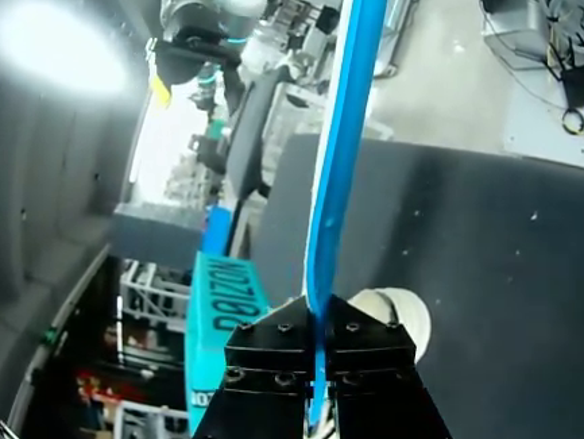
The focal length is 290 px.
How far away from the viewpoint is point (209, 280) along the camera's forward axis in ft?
2.049

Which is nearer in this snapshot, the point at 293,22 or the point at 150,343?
the point at 293,22

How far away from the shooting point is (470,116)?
992mm

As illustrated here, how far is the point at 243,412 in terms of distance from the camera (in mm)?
62

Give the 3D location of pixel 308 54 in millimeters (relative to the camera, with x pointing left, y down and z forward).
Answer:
(-150, -1835, 2812)

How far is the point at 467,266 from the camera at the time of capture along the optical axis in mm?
196

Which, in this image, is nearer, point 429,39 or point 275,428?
point 275,428

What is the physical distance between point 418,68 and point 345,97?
168.9cm

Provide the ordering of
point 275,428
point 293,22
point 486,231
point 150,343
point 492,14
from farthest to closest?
point 150,343 → point 293,22 → point 492,14 → point 486,231 → point 275,428

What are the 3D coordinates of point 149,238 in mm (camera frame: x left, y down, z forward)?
(1017, 148, 1845)

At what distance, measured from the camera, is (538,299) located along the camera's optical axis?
13.1 centimetres

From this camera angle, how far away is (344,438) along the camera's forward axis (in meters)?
0.052

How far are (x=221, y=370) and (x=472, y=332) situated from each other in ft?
1.291

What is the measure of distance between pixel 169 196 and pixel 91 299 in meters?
2.507

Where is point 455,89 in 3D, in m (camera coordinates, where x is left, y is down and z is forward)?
(-0.764, -0.605, 1.084)

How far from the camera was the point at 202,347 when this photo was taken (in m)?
0.405

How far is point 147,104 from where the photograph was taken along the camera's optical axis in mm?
4562

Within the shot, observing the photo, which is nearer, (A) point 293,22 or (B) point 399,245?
(B) point 399,245

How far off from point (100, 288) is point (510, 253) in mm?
5666

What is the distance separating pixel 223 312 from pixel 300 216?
0.240m

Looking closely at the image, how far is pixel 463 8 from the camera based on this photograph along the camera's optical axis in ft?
3.377

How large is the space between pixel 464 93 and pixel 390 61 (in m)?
0.706

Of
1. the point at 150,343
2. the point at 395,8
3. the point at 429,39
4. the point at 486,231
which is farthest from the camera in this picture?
the point at 150,343
